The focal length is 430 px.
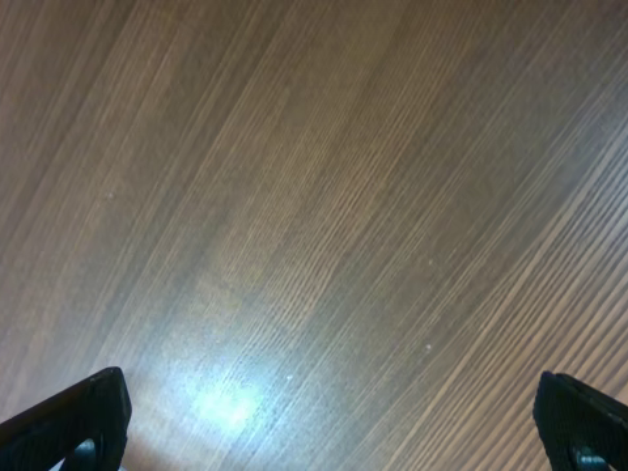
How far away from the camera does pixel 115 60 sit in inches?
14.64

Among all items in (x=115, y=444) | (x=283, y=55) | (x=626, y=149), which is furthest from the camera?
(x=283, y=55)

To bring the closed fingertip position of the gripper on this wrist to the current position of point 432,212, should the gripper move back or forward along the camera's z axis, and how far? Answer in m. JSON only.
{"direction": "forward", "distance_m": 0.225}

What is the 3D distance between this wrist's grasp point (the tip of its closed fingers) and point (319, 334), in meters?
0.263

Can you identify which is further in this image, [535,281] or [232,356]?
[232,356]

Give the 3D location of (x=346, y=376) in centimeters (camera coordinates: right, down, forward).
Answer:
(2.7, 11.7, 35.2)

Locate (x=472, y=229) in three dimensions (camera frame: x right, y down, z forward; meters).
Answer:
(0.120, -0.004, 0.313)

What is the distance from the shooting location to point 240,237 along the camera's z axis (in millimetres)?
361

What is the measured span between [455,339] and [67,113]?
386 mm

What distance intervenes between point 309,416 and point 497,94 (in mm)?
299

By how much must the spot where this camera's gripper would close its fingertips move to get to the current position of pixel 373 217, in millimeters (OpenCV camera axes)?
(41, -48, 236)

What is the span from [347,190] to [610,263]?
20.1cm

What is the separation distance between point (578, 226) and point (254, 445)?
32.4 cm

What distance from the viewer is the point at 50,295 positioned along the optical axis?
1.367 ft

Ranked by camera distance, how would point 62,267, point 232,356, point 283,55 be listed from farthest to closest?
point 62,267
point 232,356
point 283,55

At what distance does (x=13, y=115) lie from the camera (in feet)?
1.325

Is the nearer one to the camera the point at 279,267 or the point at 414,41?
the point at 414,41

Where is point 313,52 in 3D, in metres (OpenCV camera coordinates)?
(0.000, -0.142, 0.329)

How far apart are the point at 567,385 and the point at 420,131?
25.9 centimetres

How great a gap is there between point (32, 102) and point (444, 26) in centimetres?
36.3

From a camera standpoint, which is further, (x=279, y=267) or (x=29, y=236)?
(x=29, y=236)

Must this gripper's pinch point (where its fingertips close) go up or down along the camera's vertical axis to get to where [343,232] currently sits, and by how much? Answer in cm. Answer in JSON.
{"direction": "up", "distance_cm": 3.7}

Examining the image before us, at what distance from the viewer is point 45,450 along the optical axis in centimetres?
7.1

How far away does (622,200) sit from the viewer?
285 mm

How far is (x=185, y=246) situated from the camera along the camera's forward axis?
1.231 feet

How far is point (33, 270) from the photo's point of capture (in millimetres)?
418

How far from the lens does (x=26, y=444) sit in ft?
0.219
